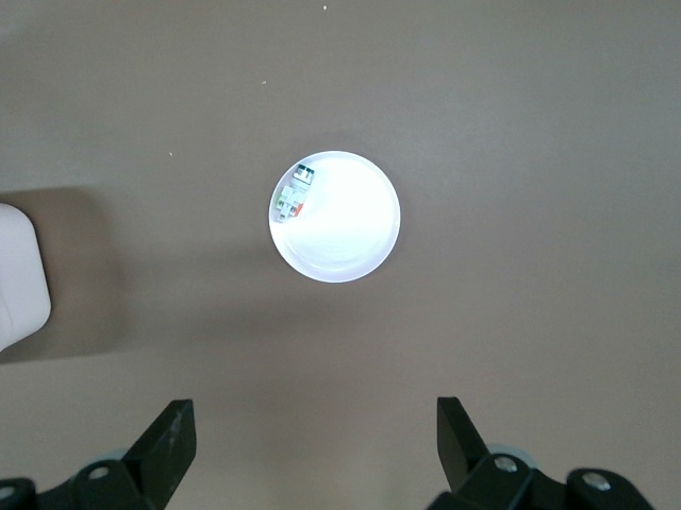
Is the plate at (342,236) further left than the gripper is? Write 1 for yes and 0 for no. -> 0
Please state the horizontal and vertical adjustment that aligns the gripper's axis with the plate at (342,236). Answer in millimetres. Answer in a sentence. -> The gripper should go 14 mm to the right and 39 mm up.
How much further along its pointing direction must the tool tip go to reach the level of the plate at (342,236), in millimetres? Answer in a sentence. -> Along where the gripper points, the separation between its tips and the plate at (342,236) is 438 mm.
